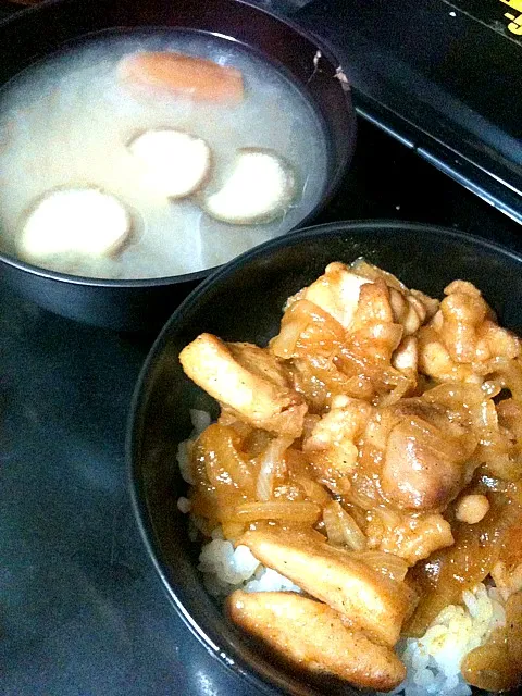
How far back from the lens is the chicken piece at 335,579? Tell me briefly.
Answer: Estimated at 0.302 m.
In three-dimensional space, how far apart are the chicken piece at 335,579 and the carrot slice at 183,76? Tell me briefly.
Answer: I get 0.228 m.
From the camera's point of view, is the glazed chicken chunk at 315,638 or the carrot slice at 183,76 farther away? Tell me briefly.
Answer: I'd go with the carrot slice.
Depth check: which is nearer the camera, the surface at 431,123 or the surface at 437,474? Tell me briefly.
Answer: The surface at 437,474 is closer.
